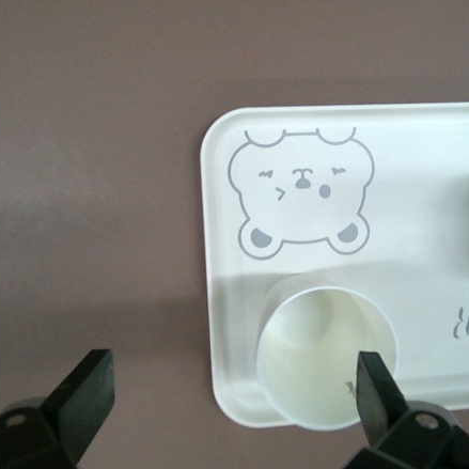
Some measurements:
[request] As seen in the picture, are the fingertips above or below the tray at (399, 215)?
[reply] The fingertips appear below the tray at (399, 215) in the picture.
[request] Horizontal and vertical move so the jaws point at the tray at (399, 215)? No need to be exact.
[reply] Roughly 11 centimetres to the right and 5 centimetres up.
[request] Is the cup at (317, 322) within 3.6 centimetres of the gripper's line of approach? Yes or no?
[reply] no
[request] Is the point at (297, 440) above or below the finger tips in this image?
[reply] The point at (297, 440) appears below the finger tips in the image.
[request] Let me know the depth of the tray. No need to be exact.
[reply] Estimated at 30 centimetres.
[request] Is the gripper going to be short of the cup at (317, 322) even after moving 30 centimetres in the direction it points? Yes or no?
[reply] no
